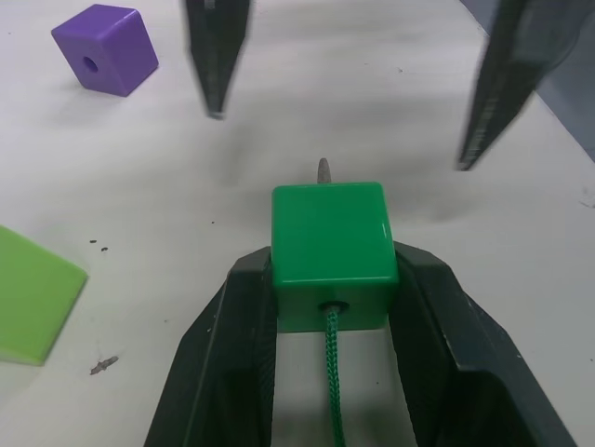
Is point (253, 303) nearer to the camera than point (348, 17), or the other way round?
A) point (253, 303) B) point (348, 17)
A
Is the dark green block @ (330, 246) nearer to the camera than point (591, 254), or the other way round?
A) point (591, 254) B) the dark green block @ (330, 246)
B
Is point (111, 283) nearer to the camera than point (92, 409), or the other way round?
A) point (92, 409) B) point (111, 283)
A
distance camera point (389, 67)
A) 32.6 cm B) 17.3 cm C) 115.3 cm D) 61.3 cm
B
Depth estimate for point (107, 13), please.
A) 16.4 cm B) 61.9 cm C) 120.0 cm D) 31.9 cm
A
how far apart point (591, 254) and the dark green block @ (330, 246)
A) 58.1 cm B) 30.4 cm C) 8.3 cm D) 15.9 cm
C
